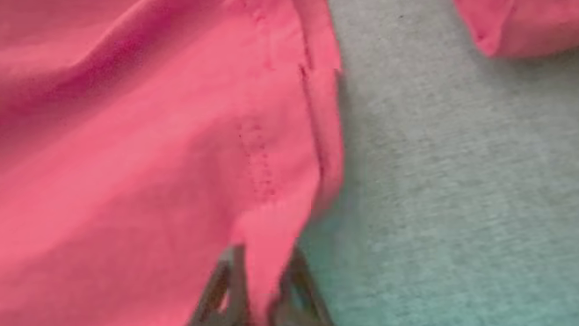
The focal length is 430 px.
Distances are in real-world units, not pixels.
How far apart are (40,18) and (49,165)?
6.4 cm

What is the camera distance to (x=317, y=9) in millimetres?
161

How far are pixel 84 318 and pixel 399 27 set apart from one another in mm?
129

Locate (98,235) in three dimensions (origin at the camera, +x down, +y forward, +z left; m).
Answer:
(0.018, 0.104, 0.047)

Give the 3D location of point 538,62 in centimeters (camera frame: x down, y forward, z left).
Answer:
(-2.7, 12.7, -6.8)

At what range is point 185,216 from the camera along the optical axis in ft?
0.348

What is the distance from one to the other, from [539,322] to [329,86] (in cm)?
7.7

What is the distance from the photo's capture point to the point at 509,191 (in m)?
0.105

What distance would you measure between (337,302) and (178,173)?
0.164 ft

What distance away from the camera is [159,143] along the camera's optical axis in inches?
4.60

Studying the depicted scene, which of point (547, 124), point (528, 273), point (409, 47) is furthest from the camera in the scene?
point (409, 47)

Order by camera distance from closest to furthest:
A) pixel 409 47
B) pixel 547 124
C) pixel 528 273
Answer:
pixel 528 273, pixel 547 124, pixel 409 47

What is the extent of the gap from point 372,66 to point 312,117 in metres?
0.036

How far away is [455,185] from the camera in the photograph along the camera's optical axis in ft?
0.358

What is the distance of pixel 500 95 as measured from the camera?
123 millimetres

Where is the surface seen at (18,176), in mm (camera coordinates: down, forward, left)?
(4, 133, 87)

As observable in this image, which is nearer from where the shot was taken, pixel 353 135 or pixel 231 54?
pixel 353 135

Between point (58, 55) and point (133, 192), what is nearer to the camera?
point (133, 192)

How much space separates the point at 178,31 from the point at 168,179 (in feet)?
0.254

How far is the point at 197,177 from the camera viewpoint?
0.356ft

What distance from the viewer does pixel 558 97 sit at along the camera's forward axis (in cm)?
11.9

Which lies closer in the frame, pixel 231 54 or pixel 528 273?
pixel 528 273

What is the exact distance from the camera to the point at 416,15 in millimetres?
153
